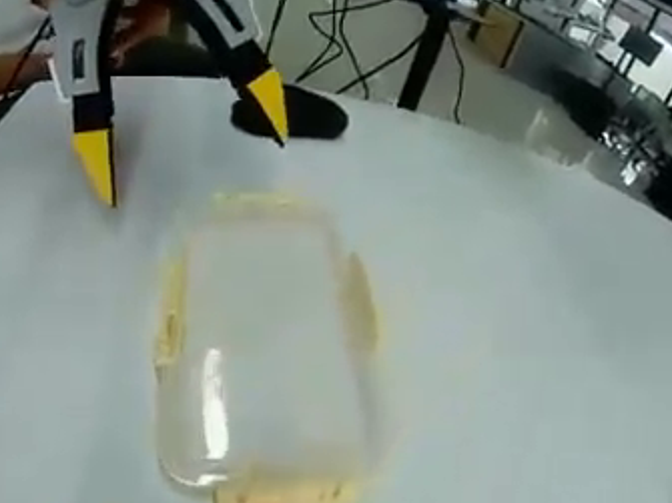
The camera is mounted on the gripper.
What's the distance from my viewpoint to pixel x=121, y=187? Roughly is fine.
The depth is 27cm.
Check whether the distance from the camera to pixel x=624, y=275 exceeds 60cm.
no
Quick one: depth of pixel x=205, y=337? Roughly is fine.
Somewhere near 21cm.
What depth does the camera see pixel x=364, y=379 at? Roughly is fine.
Roughly 22cm.
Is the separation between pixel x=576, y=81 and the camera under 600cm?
yes
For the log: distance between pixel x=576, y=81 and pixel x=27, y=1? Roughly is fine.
507cm
